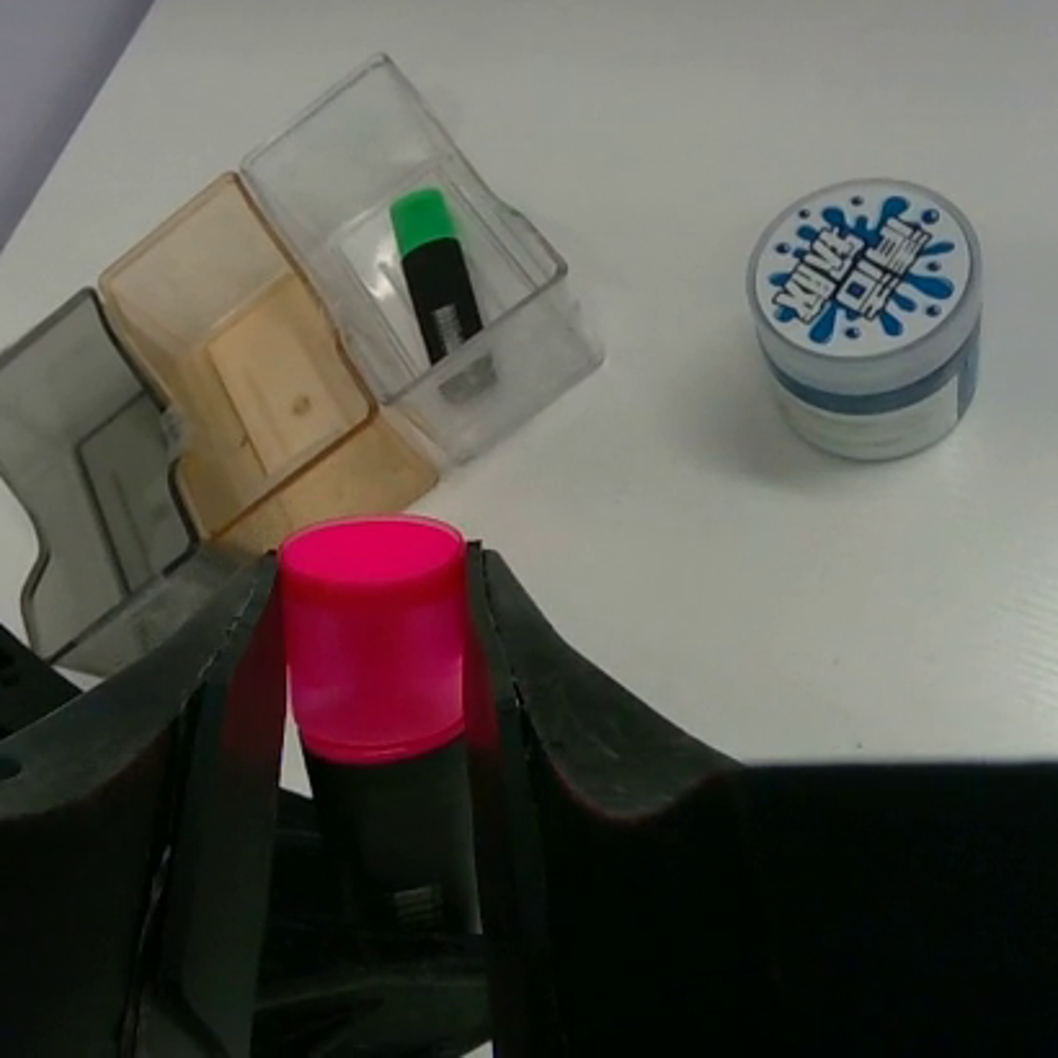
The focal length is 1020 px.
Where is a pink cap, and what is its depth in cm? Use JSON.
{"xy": [375, 618], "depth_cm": 13.3}
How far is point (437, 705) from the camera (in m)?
0.144
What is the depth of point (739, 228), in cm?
39.8
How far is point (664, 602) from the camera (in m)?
0.350
